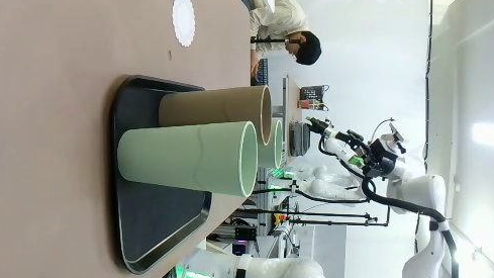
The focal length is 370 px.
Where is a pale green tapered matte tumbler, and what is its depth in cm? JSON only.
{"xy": [210, 156], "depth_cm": 37.0}
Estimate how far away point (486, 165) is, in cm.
283.4
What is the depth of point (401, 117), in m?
3.162
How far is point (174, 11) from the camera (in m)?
0.548
